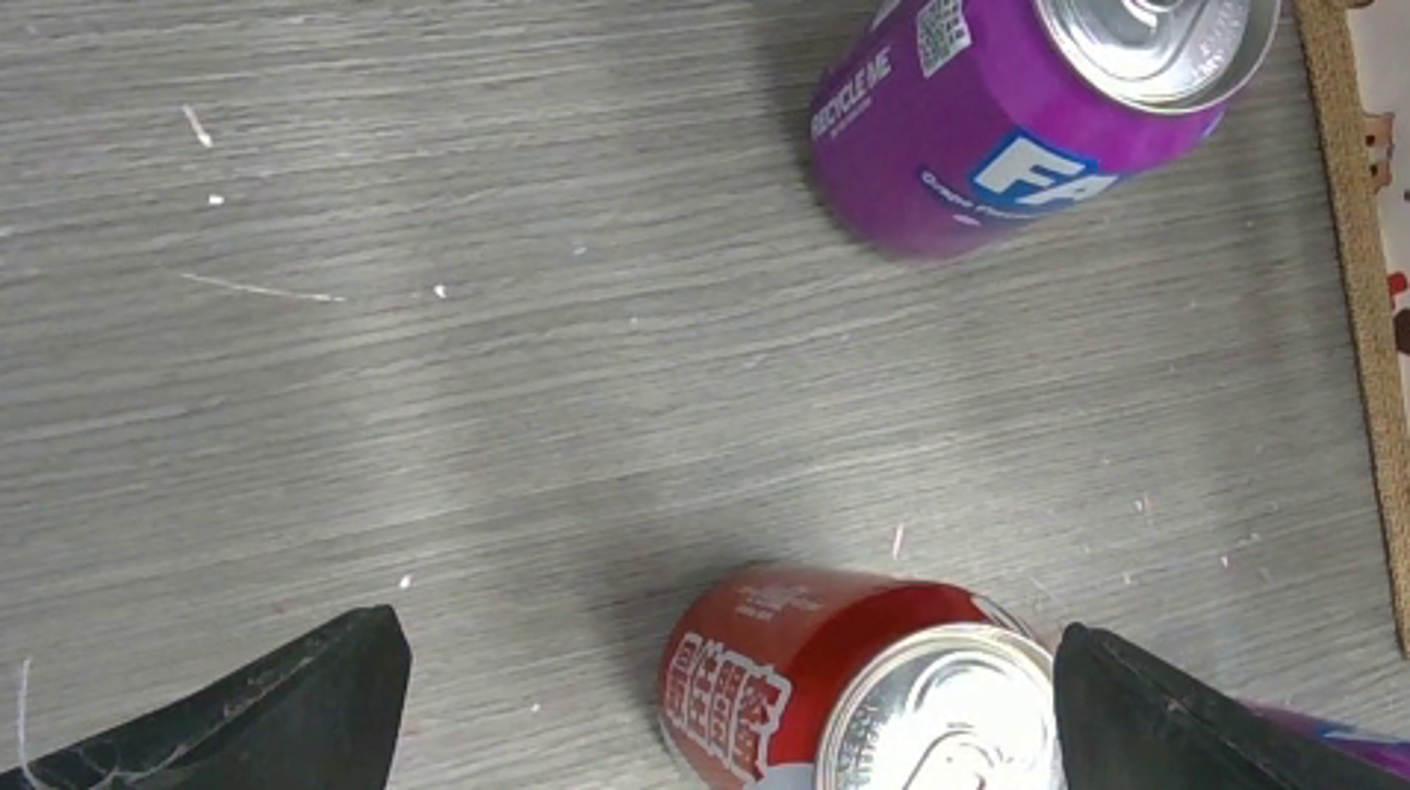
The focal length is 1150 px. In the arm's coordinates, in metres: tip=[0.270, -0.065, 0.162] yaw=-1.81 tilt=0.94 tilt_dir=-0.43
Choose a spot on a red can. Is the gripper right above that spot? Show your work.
Red can: pixel (865, 714)
Spot straight below the gripper: (578, 590)
Gap right in the image ≈ 0.034 m
Gap up in the image ≈ -0.016 m
Image right, in the arm's axes = (cos(yaw), sin(yaw)) = (cos(-1.81), sin(-1.81)) = (-0.237, -0.972)
Image up, in the arm's axes = (-sin(yaw), cos(yaw)) = (0.972, -0.237)
Move = gap right · image right + gap up · image up = 0.034 · (-0.237, -0.972) + (-0.016) · (0.972, -0.237) = (-0.024, -0.029) m
Goal = tip + move = (0.270, -0.065) + (-0.024, -0.029) = (0.246, -0.094) m
Distance to move = √((-0.024)² + (-0.029)²) = 0.038 m
Lined up (within 0.02 m)? 0.038 ≥ 0.02, so no
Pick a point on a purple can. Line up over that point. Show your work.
Purple can: pixel (1081, 28)
Spot straight below the gripper: (578, 590)
Gap right in the image ≈ 0.075 m
Gap up in the image ≈ 0.107 m
Image right, in the arm's axes = (cos(yaw), sin(yaw)) = (cos(-1.81), sin(-1.81)) = (-0.237, -0.972)
Image up, in the arm's axes = (-sin(yaw), cos(yaw)) = (0.972, -0.237)
Move = gap right · image right + gap up · image up = 0.075 · (-0.237, -0.972) + 0.107 · (0.972, -0.237) = (0.086, -0.098) m
Goal = tip + move = (0.270, -0.065) + (0.086, -0.098) = (0.356, -0.163) m
Distance to move = √(0.086² + (-0.098)²) = 0.130 m
Already lined up (within 0.02 m)? 0.130 ≥ 0.02, so no
